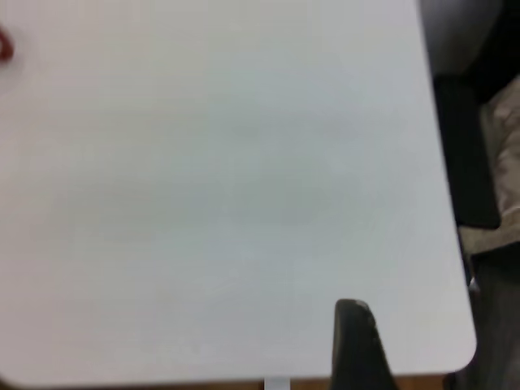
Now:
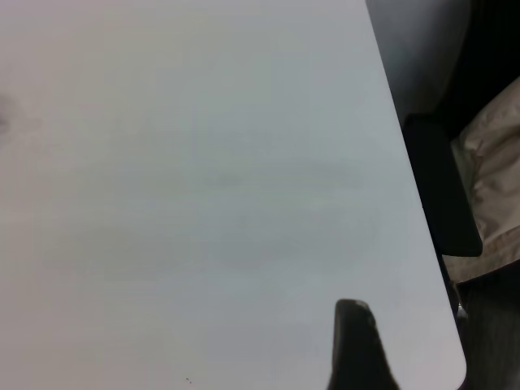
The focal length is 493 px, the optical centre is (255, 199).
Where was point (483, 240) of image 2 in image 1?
[502, 211]
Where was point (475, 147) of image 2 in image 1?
[506, 115]
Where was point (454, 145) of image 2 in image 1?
[484, 111]
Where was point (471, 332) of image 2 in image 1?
[479, 303]
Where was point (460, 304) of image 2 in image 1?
[473, 277]
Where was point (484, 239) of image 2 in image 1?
[503, 211]
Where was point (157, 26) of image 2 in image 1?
out of view
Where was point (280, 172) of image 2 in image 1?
[300, 130]
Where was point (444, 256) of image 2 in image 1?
[460, 226]
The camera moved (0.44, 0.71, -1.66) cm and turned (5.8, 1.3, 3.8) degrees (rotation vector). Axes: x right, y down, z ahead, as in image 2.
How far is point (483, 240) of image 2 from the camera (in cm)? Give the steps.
Same point in image 1: (502, 211)
Lens distortion: small
With the camera's turn undone = (502, 211) rotated by (-5.8, -1.3, -3.8) degrees = (491, 245)
Shift in x = 491 − 483 = 8 px, too small to triangulate
Depth by eye ≈ 71.6 cm
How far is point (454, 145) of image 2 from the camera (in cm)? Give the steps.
Same point in image 1: (484, 111)
Lens distortion: small
With the camera's turn undone = (484, 111) rotated by (-5.8, -1.3, -3.8) degrees = (463, 148)
Shift in x = 463 − 454 = 9 px, too small to triangulate
Depth by eye ≈ 80.1 cm
